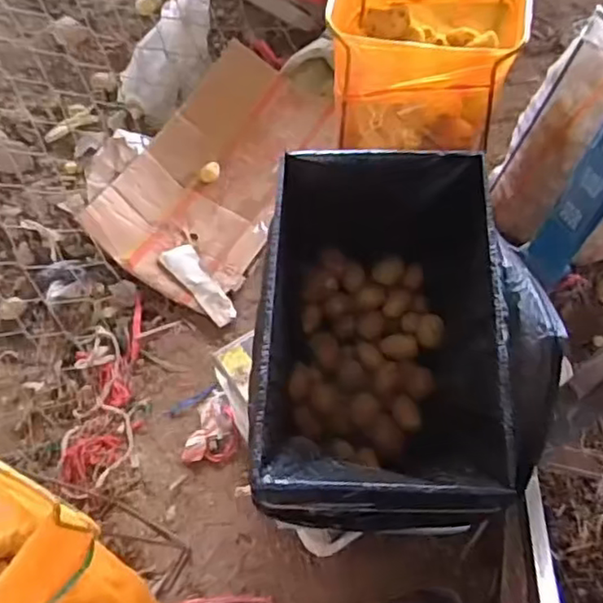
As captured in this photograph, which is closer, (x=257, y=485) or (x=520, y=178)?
(x=257, y=485)

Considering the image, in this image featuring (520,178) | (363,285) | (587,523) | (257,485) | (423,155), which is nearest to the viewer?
(257,485)

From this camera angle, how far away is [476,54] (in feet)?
2.996

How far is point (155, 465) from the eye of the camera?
1.296 m

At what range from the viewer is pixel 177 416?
135.5cm

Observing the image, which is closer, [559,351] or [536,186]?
[559,351]

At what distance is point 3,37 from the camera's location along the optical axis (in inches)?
72.24

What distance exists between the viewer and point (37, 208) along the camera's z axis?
1666 millimetres

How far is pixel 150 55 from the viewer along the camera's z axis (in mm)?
1785

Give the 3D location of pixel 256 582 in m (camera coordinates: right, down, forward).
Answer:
(-0.085, 0.535, 1.183)

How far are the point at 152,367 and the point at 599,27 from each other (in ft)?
3.611

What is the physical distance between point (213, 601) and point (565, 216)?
92.1 centimetres

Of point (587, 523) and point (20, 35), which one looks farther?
point (20, 35)

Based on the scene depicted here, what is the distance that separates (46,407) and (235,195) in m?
0.708

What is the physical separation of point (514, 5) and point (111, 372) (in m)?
1.098

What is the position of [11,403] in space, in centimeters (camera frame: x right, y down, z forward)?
(-68.7, 24.1, 148.6)

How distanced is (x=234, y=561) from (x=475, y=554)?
46.5 centimetres

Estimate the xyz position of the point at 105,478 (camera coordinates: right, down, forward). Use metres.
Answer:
(-0.403, 0.365, 1.284)

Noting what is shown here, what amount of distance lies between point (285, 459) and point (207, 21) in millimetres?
1369

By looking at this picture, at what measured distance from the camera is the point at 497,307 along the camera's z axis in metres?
0.642

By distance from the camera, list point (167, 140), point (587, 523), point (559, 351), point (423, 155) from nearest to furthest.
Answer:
point (559, 351)
point (423, 155)
point (587, 523)
point (167, 140)

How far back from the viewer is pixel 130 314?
4.908 ft

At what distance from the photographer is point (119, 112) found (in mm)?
1798
